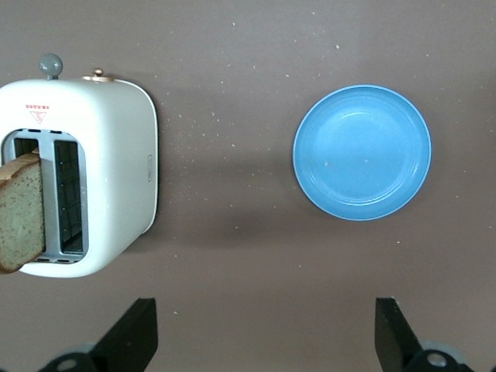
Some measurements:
The camera is separated from the blue plate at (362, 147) by 21.5 inches.
The toaster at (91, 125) lies roughly 12.3 inches from the fingertips.
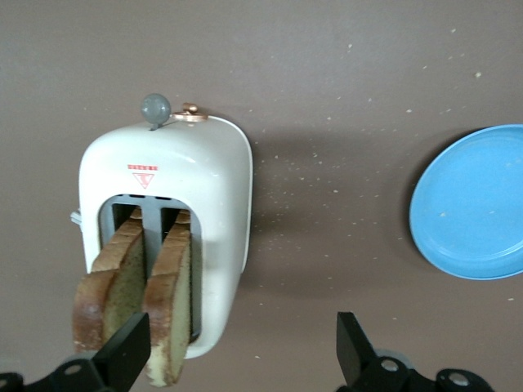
The camera is separated from the blue plate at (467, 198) by 15.5 inches.
The tan bread slice at (167, 291) lies roughly 2.8 inches from the fingertips.
